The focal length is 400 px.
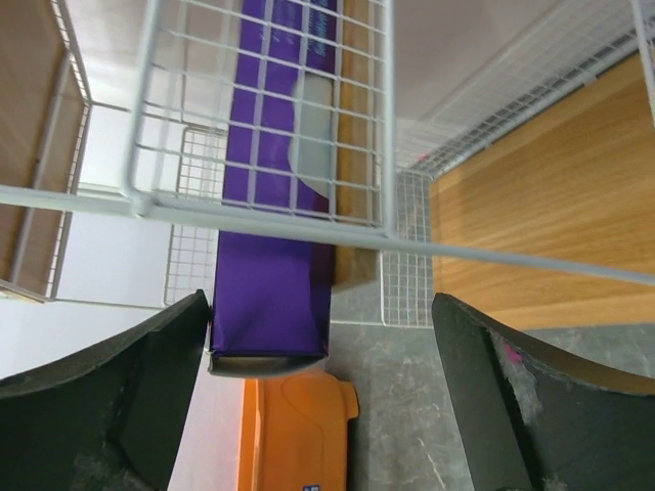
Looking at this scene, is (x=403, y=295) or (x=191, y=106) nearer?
(x=191, y=106)

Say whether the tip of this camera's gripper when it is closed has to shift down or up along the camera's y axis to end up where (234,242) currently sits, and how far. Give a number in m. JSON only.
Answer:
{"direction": "up", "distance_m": 0.022}

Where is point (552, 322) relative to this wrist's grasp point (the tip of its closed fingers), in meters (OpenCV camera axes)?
(0.188, 0.042, 0.177)

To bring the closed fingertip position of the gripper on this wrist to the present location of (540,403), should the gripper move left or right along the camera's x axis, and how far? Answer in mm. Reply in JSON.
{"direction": "right", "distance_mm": 44}

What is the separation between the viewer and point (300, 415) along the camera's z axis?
2.028 ft

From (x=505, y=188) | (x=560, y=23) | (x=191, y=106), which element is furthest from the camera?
(x=191, y=106)

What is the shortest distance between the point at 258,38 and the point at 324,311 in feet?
0.324

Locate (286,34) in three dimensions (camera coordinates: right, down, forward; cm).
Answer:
(-1.4, -7.6, 14.3)

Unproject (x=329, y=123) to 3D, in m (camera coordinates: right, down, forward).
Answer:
(0.001, -0.042, 0.136)

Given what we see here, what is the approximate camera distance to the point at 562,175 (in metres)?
0.331

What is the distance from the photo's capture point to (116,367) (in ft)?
0.273

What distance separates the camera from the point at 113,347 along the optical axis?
0.093 meters

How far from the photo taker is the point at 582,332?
31.6cm

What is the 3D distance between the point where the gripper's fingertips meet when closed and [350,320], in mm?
598

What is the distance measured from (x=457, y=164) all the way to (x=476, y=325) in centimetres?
39.1

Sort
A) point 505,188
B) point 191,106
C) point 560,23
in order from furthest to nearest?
1. point 191,106
2. point 505,188
3. point 560,23

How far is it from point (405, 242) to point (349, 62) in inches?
2.71

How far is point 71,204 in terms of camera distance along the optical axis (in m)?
0.094

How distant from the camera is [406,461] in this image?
524 mm

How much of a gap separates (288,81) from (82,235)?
2.609 feet

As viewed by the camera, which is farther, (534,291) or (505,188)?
(505,188)

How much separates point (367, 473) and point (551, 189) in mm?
504

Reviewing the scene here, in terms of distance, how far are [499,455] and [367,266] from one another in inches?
2.41

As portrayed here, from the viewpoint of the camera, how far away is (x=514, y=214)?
37.6 cm

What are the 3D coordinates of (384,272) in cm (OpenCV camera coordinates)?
(9.2, 4.1, 63.0)

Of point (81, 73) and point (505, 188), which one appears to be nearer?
point (81, 73)

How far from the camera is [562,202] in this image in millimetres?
328
